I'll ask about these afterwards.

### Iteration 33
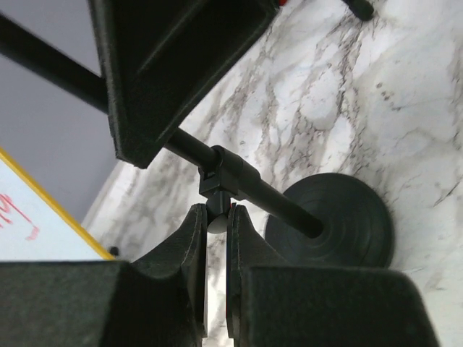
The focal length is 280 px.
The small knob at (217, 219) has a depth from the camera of 13.5 cm.

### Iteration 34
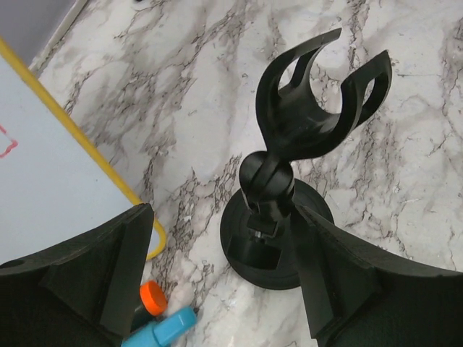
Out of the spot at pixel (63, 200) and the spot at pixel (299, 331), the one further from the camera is the spot at pixel (299, 331).
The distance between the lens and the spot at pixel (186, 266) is 29.4 cm.
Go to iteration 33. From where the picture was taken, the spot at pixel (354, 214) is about 22.5 cm away.
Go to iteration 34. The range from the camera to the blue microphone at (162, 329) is 25.6 cm.
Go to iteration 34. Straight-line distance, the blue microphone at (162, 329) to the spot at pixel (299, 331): 12.5 cm.
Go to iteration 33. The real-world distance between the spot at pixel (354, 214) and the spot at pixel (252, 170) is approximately 11.1 cm.
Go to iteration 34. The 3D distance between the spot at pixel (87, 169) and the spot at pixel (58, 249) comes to 14.5 cm.
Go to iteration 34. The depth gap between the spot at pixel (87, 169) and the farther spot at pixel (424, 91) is 8.9 cm.
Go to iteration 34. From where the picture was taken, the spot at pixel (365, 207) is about 28.1 cm away.
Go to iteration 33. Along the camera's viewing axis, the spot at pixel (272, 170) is 31.7 cm out.
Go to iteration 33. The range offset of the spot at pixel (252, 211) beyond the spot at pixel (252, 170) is 14.9 cm.
